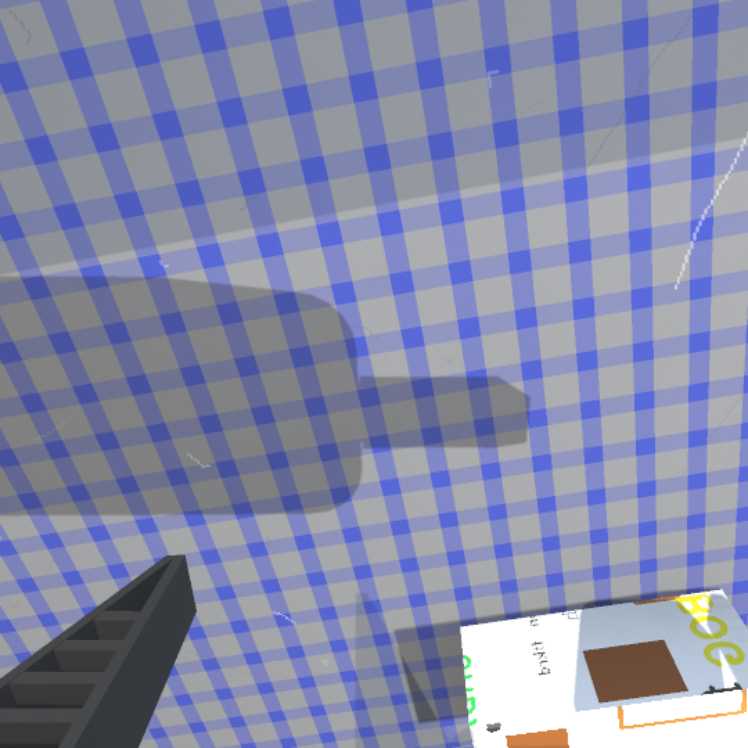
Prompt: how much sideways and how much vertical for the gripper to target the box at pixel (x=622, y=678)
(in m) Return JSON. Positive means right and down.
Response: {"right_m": 0.046, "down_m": 0.065}

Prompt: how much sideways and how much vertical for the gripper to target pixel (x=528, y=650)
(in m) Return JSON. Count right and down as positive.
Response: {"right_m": 0.022, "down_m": 0.069}

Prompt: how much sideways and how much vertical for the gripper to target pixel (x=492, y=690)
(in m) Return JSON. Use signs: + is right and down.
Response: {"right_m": 0.010, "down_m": 0.071}

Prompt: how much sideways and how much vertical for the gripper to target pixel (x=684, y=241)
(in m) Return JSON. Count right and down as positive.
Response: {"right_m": 0.053, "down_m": -0.049}

